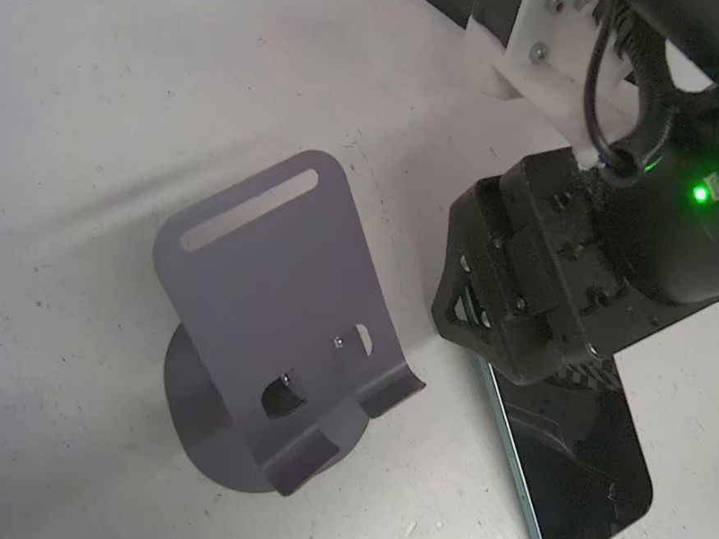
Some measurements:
Can you estimate how far the spot at [506, 234] is from the phone stand @ [274, 323]? I need it in centimetres. Digits only.
8.2

Please report the distance between the lens and the phone stand @ [274, 323]. I need it in centimetres. Digits only.
16.6

How far from the camera would you say the spot at [598, 443] is? I need it in centimetres. Digits only.
26.2

